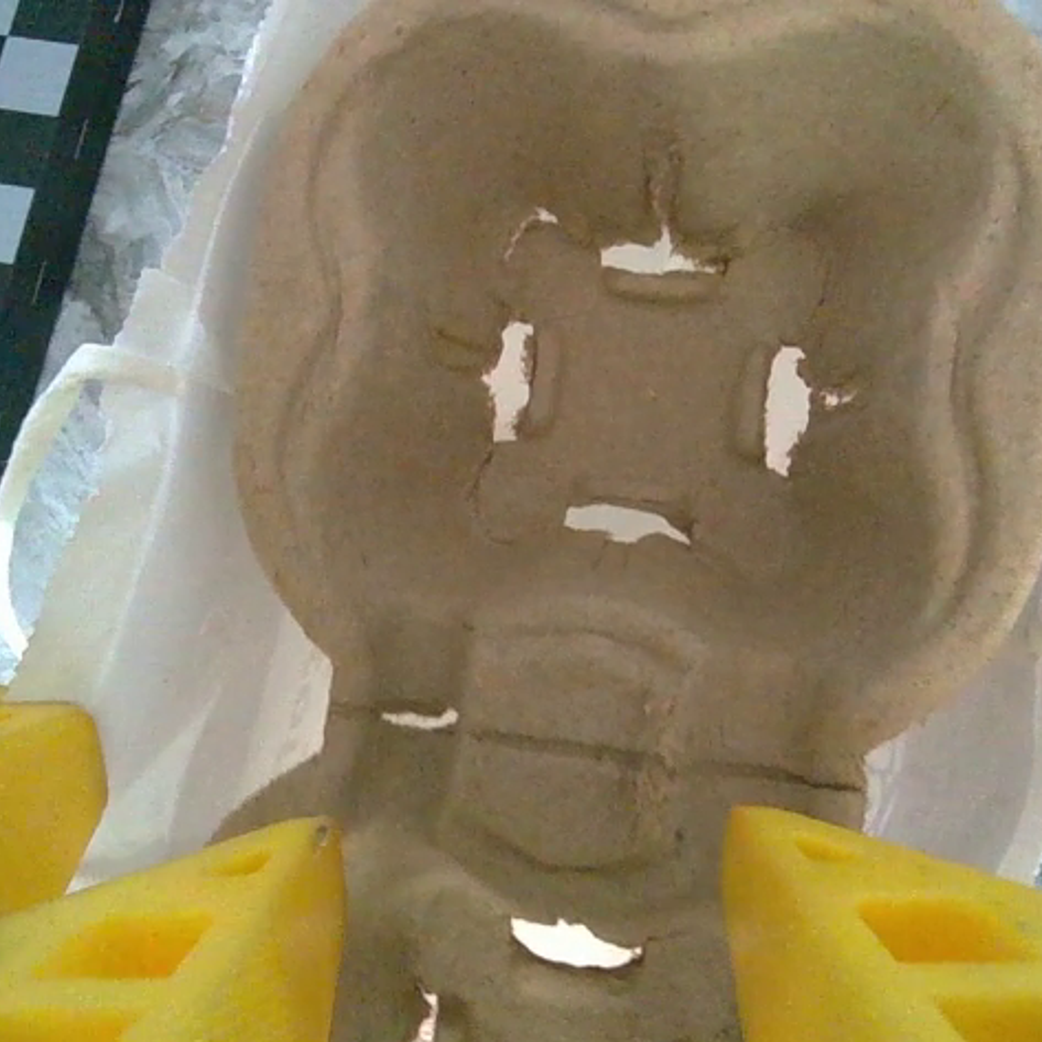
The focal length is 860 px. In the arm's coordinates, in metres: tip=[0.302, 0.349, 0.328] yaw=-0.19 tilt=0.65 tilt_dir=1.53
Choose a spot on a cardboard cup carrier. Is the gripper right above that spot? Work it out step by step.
Cardboard cup carrier: pixel (653, 331)
Going straight down, the gripper lands at: (539, 845)
Offset right in the image ≈ 0.016 m
Offset up in the image ≈ 0.065 m
Image right, in the arm's axes = (cos(yaw), sin(yaw)) = (cos(-0.19), sin(-0.19)) = (0.982, -0.189)
Image up, in the arm's axes = (-sin(yaw), cos(yaw)) = (0.189, 0.982)
Move = offset right * image right + offset up * image up = 0.016 * (0.982, -0.189) + 0.065 * (0.189, 0.982) = (0.028, 0.061) m
Goal = tip + move = (0.302, 0.349) + (0.028, 0.061) = (0.330, 0.410) m
Distance to move = sqrt(0.028^2 + 0.061^2) = 0.067 m
Lined up (within 0.02 m)? 0.067 >= 0.02, so no
